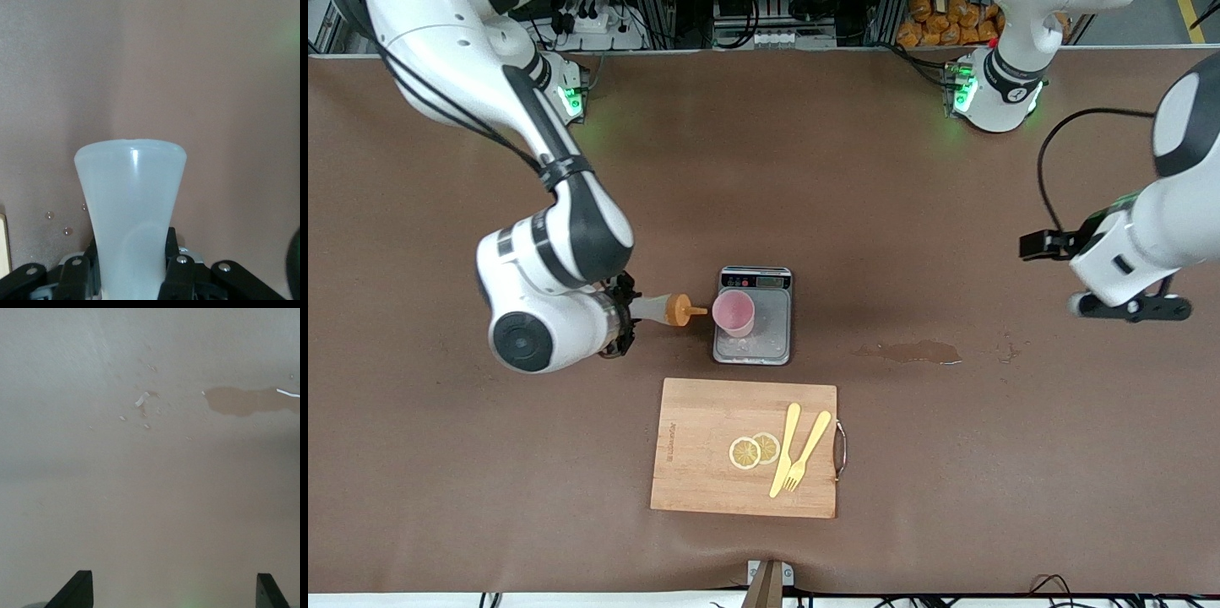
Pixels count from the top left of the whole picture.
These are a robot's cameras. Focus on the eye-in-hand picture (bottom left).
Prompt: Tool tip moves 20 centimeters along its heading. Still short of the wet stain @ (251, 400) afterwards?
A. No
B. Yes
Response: B.

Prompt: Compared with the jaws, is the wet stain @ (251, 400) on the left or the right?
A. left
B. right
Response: B.

